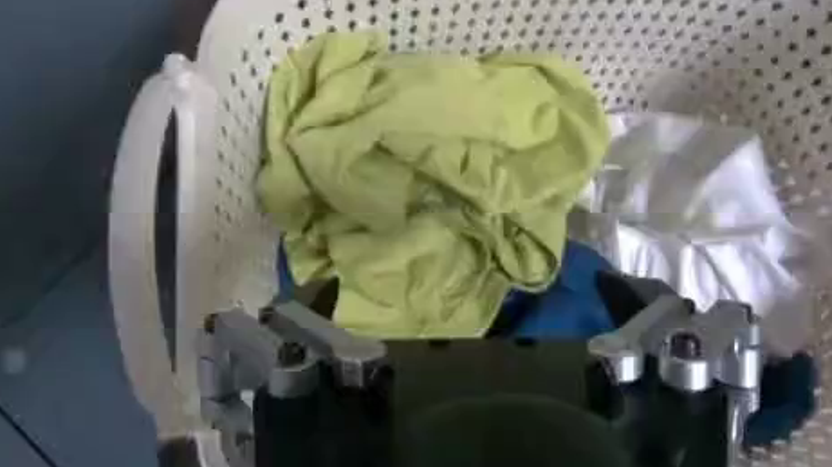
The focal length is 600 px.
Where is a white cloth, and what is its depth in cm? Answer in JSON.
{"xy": [684, 220], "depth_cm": 35.2}
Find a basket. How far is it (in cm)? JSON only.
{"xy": [744, 6], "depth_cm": 34.9}
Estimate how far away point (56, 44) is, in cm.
45.1
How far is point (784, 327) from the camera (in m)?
0.337
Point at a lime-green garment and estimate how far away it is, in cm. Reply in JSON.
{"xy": [435, 150], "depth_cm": 31.3}
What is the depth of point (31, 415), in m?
0.371
